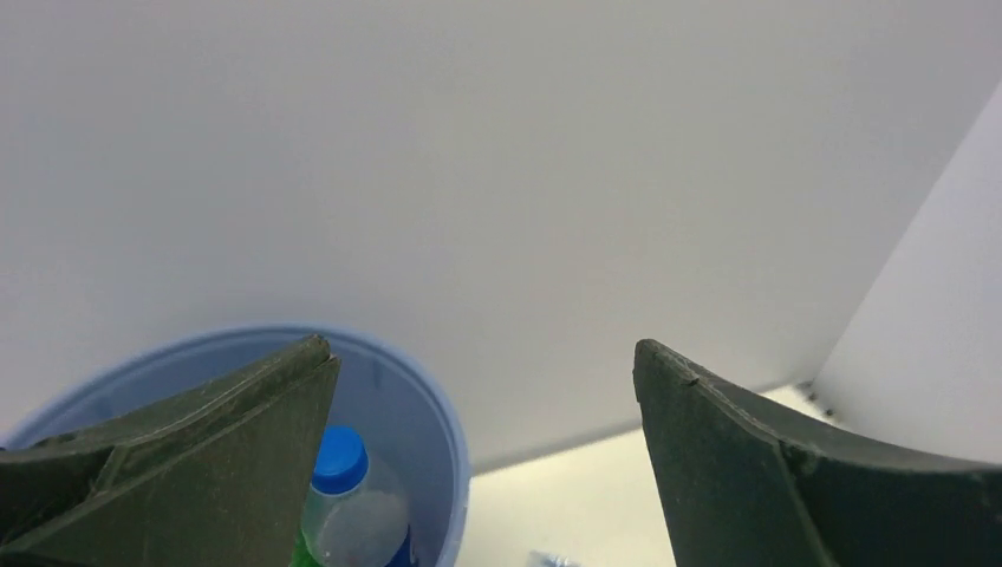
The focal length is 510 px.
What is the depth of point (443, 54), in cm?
30.9
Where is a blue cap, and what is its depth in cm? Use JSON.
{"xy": [339, 469], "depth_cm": 25.0}
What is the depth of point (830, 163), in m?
0.489
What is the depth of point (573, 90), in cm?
35.2
